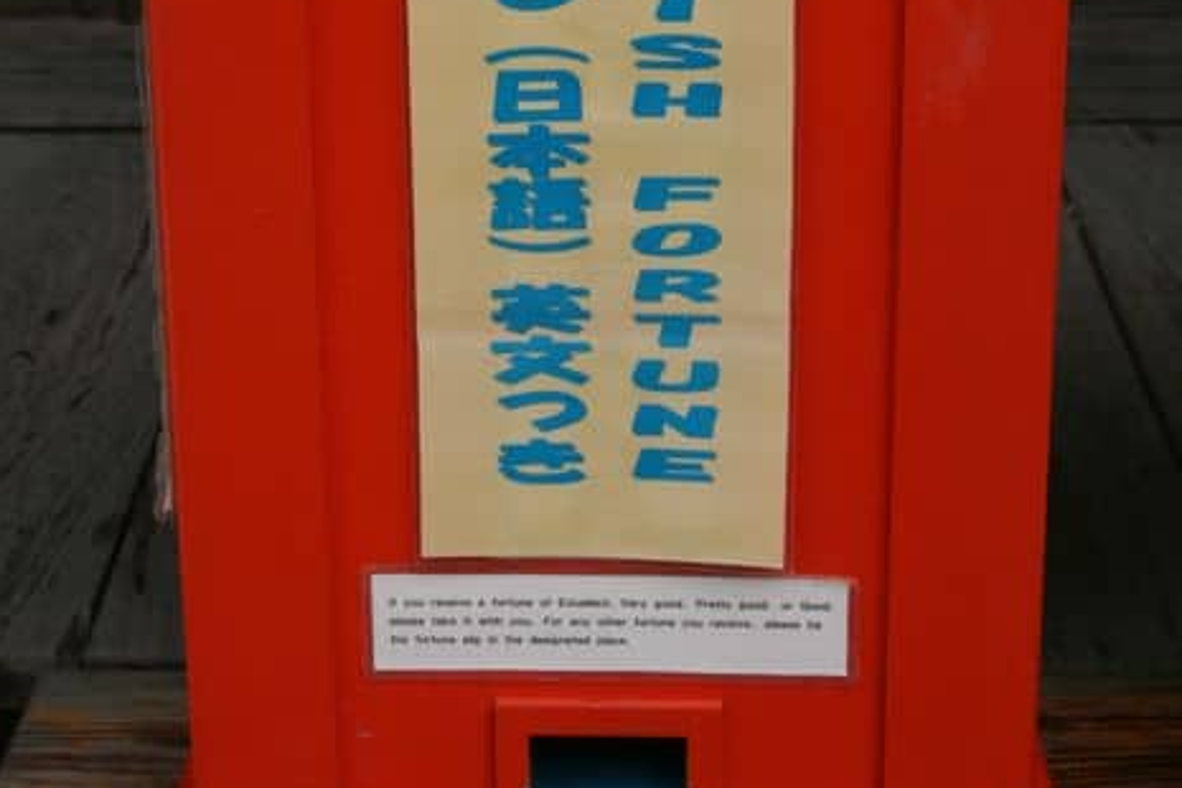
### What's the distance between the blue slot opening at (608,784) and the large yellow poster at (598,118)?
a) 26cm b) 37cm
a

